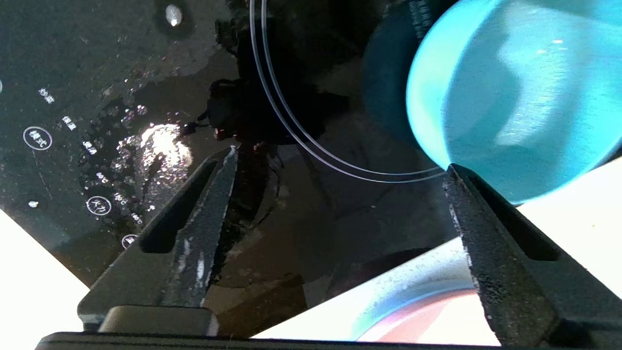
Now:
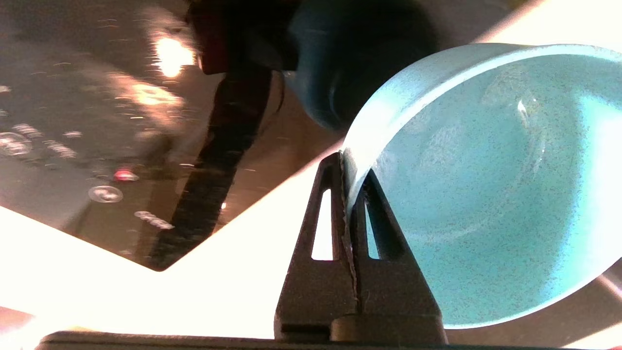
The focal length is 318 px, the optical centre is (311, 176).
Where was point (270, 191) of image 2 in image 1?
[307, 307]
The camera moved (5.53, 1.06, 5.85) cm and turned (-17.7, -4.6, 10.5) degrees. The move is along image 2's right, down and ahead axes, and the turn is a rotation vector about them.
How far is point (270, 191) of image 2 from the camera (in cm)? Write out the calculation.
In image 1: (307, 307)
Lens distortion: small
Corrected for the turn = (307, 307) rotated by (17.7, 4.6, -10.5) degrees = (346, 199)
Shift in x = 346 - 270 = 76 px
Pixels from centre = 346 - 311 = 35 px
Depth = (focal length * move right - pixels from centre * move ahead) / shift = (318 * 5.53 - 35 * 5.85) / 76 = (1758.54 - 204.75) / 76 = 1553.79 / 76 = 20.4 cm
